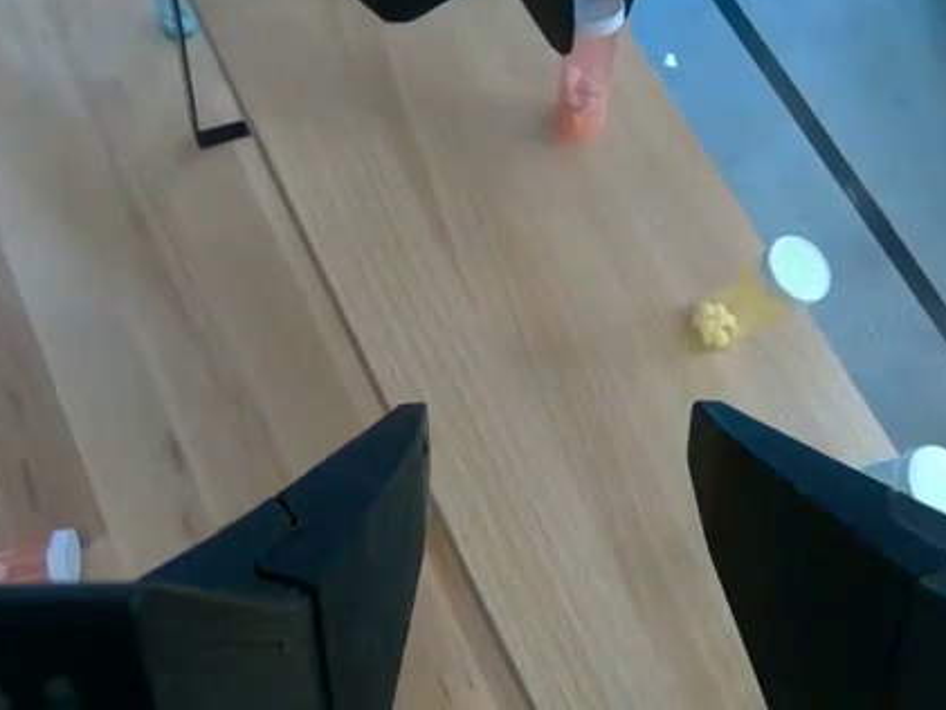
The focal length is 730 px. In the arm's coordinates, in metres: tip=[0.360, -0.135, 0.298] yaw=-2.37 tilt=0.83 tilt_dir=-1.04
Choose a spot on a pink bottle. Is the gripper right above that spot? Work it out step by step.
Pink bottle: at (580, 93)
Going straight down, the gripper lands at: (371, 584)
Error right in the image ≈ 0.059 m
Error up in the image ≈ 0.191 m
Image right, in the arm's axes = (cos(yaw), sin(yaw)) = (cos(-2.37), sin(-2.37)) = (-0.717, -0.697)
Image up, in the arm's axes = (-sin(yaw), cos(yaw)) = (0.697, -0.717)
Move = error right × image right + error up × image up = 0.059 × (-0.717, -0.697) + 0.191 × (0.697, -0.717) = (0.091, -0.178) m
Target = tip + move = (0.360, -0.135) + (0.091, -0.178) = (0.451, -0.313) m
Length of the move = √(0.091² + (-0.178)²) = 0.200 m
Lined up (within 0.02 m)? 0.200 ≥ 0.02, so no
